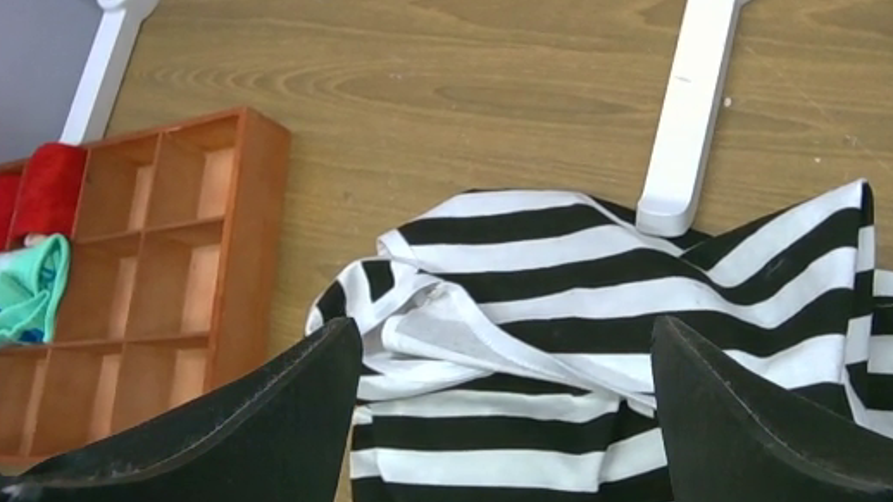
the striped cloth seen at <509, 461> ahead of fingertips along the gripper's pointing direction (millimeters): 62
